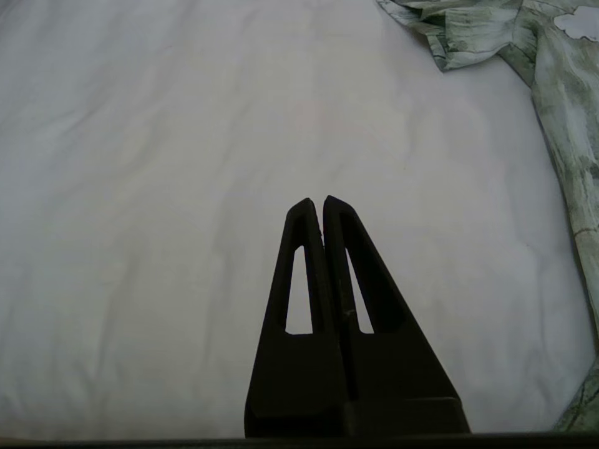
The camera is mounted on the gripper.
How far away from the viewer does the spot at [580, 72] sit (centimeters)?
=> Somewhere near 30.4 cm.
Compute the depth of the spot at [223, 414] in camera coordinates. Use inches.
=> The depth is 9.3 in.
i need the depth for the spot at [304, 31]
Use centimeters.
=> Looks like 38.2 cm.
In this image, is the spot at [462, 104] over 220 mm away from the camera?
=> yes
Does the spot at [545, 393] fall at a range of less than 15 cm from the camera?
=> no
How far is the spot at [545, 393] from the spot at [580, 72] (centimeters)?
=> About 22.9 cm.
